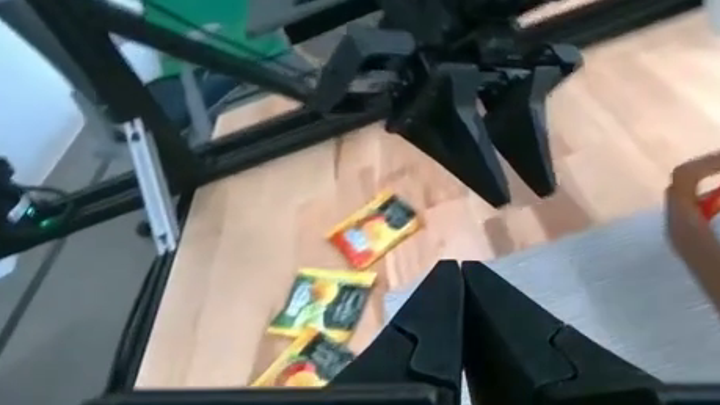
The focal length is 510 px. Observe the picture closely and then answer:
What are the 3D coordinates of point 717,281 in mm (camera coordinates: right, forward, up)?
(212, 279, -47)

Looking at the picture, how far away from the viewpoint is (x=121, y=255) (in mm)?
2351

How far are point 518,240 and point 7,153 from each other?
331.6 cm

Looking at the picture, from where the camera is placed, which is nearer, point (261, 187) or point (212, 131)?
point (261, 187)

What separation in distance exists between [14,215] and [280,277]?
0.430 metres

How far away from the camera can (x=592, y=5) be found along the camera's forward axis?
0.601 metres

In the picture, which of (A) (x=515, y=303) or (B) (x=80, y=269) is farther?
(B) (x=80, y=269)

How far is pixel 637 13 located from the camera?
554 millimetres

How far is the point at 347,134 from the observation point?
0.621 m

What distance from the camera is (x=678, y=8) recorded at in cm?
54.4

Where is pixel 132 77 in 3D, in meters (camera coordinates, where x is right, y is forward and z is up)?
(-0.244, 0.577, 0.135)

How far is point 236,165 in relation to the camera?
2.128ft

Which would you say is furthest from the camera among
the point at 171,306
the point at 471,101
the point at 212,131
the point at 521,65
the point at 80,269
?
the point at 80,269

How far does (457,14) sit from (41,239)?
655 millimetres

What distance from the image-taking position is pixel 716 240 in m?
0.278

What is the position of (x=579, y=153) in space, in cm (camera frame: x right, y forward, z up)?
(20.0, 44.3, 4.5)

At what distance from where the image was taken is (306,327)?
1.355 feet

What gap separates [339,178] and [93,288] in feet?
6.636

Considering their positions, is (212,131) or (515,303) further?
(212,131)

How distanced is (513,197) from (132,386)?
1.175 feet

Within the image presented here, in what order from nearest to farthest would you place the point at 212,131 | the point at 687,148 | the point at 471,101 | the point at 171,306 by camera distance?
the point at 471,101 < the point at 687,148 < the point at 171,306 < the point at 212,131

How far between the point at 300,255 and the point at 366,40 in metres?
0.290

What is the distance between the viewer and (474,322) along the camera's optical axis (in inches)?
3.24
